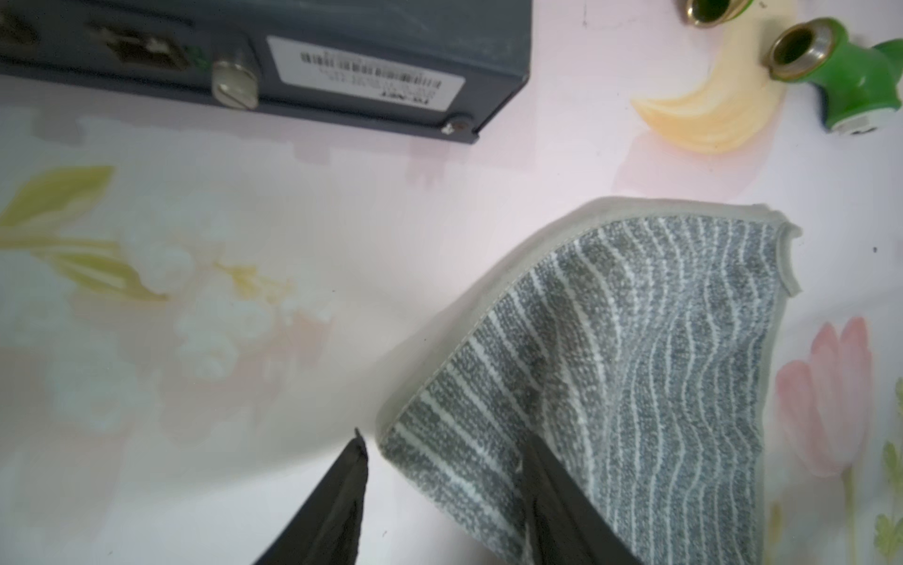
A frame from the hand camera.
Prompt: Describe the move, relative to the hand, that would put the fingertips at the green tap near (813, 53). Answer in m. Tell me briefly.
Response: 0.179m right, 0.109m up and 0.120m forward.

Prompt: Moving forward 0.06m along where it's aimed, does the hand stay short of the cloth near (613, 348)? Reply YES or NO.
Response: NO

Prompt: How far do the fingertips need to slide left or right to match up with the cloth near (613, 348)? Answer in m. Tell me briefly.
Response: Something like 0.069m right.

